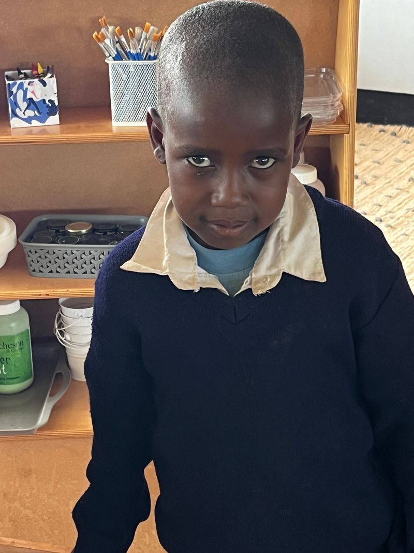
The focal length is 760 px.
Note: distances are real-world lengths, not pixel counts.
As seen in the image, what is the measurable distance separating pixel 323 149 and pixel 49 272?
0.69 metres

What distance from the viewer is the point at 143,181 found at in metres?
1.83

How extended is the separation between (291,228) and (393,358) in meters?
0.20

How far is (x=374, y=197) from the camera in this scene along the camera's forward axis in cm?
362

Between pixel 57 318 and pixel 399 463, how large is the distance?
115cm

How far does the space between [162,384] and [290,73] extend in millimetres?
439

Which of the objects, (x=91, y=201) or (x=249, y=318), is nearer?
(x=249, y=318)

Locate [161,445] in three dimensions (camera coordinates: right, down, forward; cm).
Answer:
(-6, 23, 104)

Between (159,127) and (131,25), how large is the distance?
906mm

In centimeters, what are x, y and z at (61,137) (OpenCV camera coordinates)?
(-29, -27, 151)

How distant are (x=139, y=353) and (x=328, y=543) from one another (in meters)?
0.35

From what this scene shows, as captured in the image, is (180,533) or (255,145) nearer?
(255,145)

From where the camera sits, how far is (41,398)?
1806mm

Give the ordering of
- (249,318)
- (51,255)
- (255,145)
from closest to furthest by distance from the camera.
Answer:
(255,145)
(249,318)
(51,255)

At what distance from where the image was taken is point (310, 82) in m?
1.62

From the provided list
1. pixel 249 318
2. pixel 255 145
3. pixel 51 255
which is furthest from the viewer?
pixel 51 255

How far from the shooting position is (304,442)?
97 cm

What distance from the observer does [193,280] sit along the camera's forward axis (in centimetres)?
92

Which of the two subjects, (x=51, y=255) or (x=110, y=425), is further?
(x=51, y=255)

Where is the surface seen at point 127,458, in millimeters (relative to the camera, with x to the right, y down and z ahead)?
(-111, 254, 1065)

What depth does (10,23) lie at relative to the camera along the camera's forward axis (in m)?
1.65

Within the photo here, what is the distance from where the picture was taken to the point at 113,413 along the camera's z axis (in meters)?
1.03

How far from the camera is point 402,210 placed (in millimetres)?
3492
